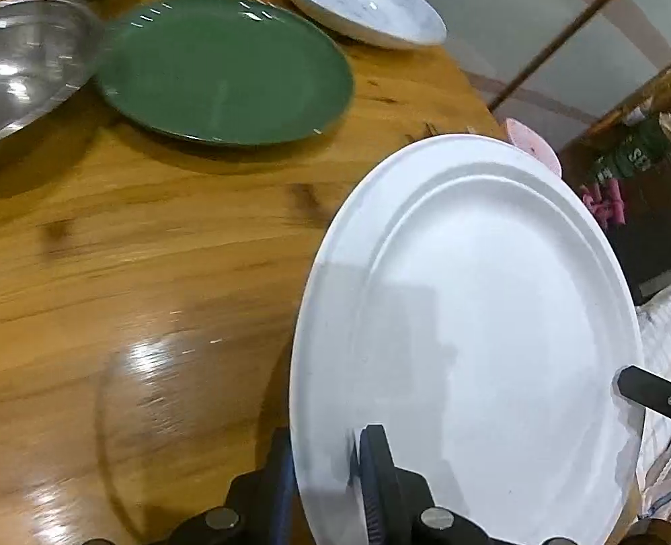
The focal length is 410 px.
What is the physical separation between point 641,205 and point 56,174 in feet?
7.576

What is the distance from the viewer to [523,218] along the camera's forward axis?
0.201 m

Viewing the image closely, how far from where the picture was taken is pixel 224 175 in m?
0.223

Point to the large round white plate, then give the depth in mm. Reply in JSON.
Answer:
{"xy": [466, 365], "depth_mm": 171}

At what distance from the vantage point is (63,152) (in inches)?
7.46

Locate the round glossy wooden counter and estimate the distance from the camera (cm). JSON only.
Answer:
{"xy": [9, 298], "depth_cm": 14.9}

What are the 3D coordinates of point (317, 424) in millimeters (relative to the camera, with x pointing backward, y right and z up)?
(-117, -5, -45)

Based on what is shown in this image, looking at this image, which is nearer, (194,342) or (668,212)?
(194,342)

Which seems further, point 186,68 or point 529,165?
point 186,68

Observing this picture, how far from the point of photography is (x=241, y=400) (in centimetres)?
17.6

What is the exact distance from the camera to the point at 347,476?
0.115 metres

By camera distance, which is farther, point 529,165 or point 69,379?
point 529,165

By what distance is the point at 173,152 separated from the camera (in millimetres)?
216

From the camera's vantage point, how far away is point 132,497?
13.8 cm

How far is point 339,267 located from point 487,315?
0.087m

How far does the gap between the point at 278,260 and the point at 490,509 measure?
0.161 meters

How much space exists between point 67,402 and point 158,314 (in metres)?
0.058

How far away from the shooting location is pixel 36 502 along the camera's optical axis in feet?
0.390

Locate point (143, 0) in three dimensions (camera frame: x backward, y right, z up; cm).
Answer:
(-26.9, -15.6, 24.0)
